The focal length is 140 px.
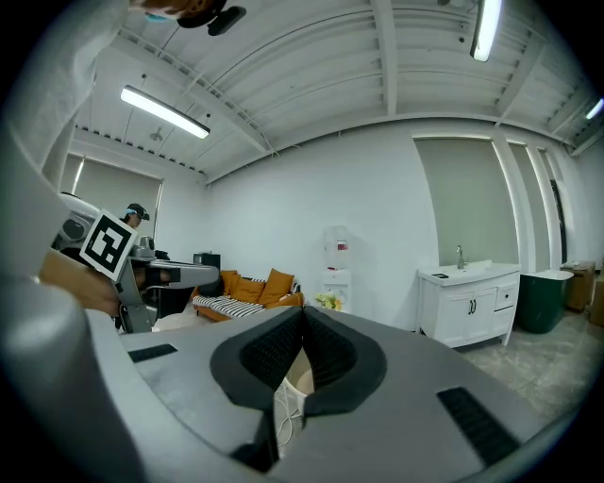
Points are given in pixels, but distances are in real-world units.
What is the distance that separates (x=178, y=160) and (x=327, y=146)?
2951 millimetres

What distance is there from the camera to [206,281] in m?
0.185

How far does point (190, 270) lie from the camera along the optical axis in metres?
0.164

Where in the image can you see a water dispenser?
(336,269)

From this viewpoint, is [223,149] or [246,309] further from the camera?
[223,149]

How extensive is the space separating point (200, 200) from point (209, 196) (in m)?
0.228

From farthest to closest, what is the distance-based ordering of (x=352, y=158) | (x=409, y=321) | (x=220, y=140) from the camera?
(x=220, y=140), (x=352, y=158), (x=409, y=321)

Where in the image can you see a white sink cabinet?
[469,307]

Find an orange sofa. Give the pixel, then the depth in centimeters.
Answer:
[246, 294], 186.6 centimeters

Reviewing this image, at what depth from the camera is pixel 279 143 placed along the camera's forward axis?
6.605 feet

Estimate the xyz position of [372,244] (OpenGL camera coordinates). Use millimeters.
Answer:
(770, -90, -1515)

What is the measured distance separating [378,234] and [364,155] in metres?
1.032

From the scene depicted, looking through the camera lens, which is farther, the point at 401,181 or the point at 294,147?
the point at 294,147

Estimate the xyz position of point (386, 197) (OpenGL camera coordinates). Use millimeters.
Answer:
(951, 450, -1484)

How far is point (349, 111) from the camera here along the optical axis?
153.5cm

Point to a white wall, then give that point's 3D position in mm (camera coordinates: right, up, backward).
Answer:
(377, 207), at (852, 342, -1519)

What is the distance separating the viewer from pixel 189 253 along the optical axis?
2610 millimetres

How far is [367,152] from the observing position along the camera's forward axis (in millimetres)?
1604

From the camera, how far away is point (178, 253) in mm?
2405

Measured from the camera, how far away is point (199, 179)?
2.829 m

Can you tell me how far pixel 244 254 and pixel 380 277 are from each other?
204.5 centimetres
